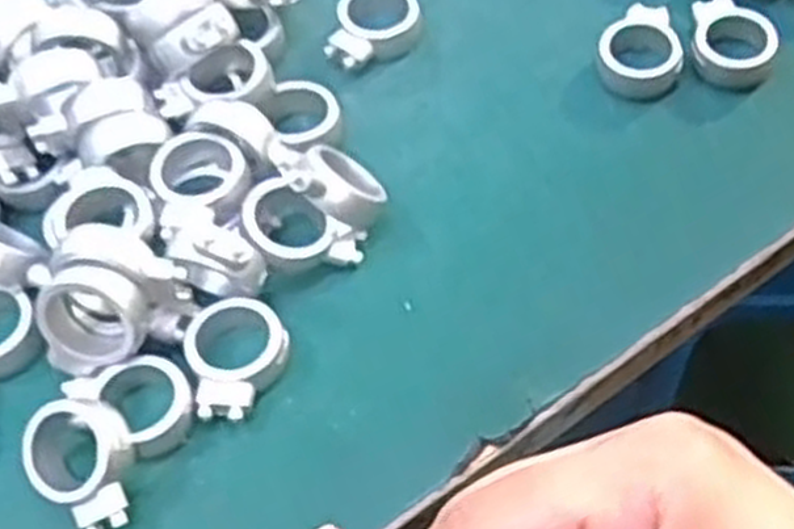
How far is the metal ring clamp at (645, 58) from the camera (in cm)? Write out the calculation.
Endpoints: (640, 4), (640, 101)
Actual size ≈ 3.1 cm
Apparent size = 101 - 4 = 97 px
Focal length ≈ 1050 px
Depth = focal length · actual size / apparent size = 1050 · 3.1 / 97 = 33.6 cm
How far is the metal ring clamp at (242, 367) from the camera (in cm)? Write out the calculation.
Endpoints: (236, 297), (236, 422)
Actual size ≈ 3.3 cm
Apparent size = 422 - 297 = 125 px
Depth = focal length · actual size / apparent size = 1050 · 3.3 / 125 = 27.7 cm
